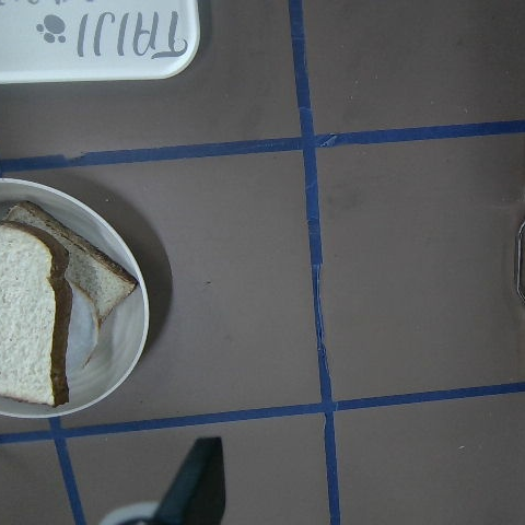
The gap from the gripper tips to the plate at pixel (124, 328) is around 12.9 inches.
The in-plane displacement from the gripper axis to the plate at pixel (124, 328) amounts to 7.5 inches to the left and 1.1 inches down.
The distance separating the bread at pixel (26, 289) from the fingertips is 12.8 inches.
